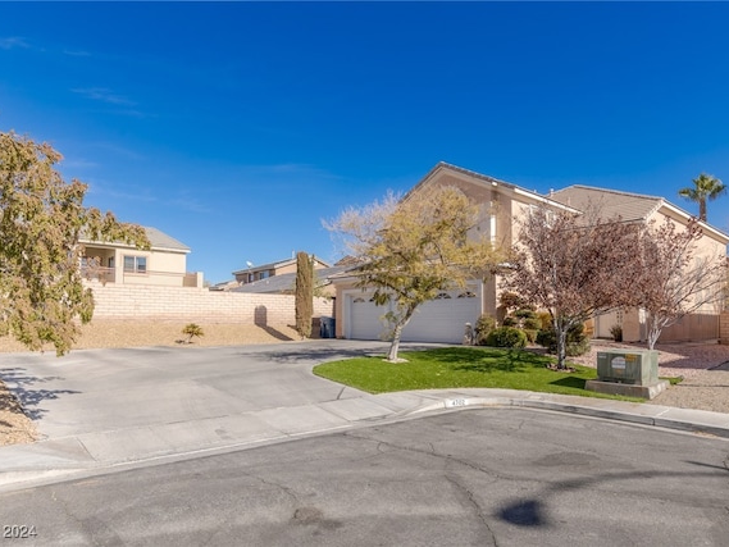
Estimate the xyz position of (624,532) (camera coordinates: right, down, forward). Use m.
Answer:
(2.41, 2.40, 4.83)

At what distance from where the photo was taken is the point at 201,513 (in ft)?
17.8

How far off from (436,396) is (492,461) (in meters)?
5.07

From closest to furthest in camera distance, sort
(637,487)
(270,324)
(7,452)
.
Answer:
(637,487)
(7,452)
(270,324)

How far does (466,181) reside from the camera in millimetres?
25256

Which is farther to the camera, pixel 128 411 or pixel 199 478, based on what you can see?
pixel 128 411

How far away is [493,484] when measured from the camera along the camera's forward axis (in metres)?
6.18

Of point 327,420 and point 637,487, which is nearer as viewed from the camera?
point 637,487

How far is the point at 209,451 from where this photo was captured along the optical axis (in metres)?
8.19

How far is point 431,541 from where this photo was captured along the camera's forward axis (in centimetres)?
467

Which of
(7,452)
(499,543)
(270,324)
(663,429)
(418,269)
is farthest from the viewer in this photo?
(270,324)

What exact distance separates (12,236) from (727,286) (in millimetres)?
25339

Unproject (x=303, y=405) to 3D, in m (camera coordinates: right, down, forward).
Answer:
(-1.32, 2.83, 11.32)

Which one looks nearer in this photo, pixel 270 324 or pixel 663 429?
pixel 663 429

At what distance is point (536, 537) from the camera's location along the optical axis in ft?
15.5

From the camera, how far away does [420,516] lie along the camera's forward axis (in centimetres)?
522

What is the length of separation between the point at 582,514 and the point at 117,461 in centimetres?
623

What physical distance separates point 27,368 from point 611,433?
14872 mm

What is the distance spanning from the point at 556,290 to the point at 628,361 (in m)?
2.99

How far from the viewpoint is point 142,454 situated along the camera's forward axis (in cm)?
801

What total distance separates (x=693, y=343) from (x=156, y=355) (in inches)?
870

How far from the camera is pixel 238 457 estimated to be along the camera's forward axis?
25.2 ft

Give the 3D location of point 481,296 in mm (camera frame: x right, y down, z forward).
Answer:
(4973, 984, 22302)
